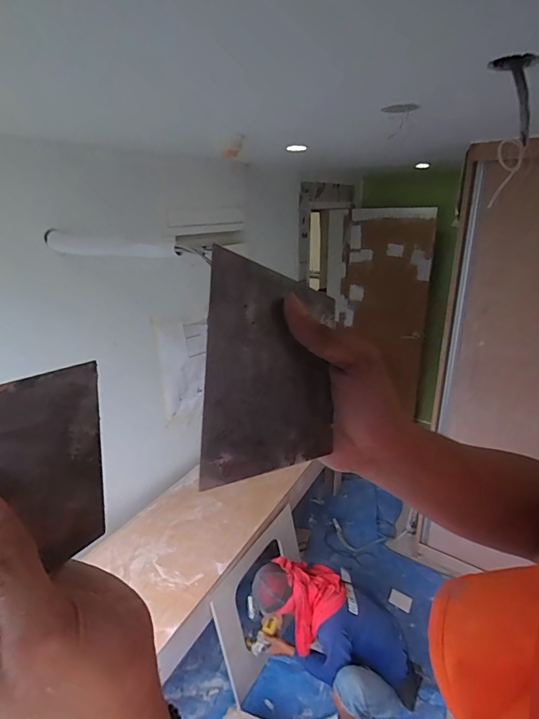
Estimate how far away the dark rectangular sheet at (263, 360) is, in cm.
26.3
